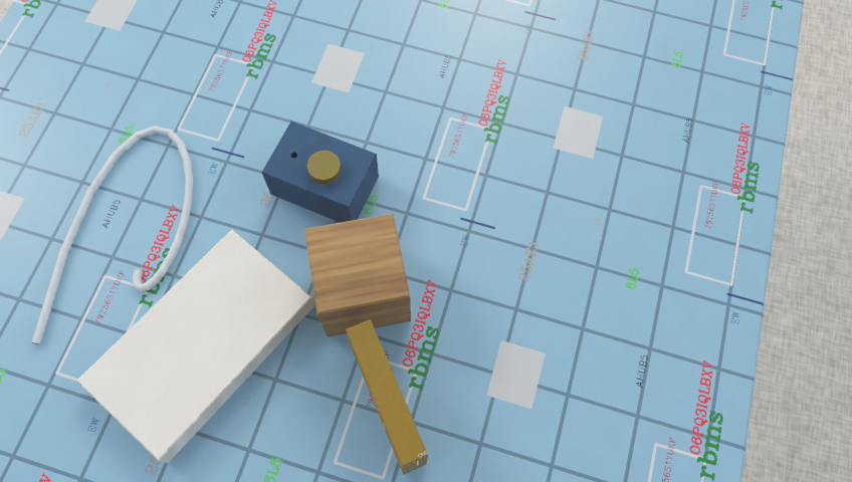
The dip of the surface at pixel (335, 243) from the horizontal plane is 0 deg.
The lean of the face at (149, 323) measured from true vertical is 90 deg.
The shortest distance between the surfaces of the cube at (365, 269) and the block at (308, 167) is 1.8 cm.
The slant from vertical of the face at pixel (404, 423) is 90 deg.
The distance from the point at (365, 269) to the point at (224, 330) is 9.7 cm.
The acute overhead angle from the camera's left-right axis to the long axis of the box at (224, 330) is 50 deg.
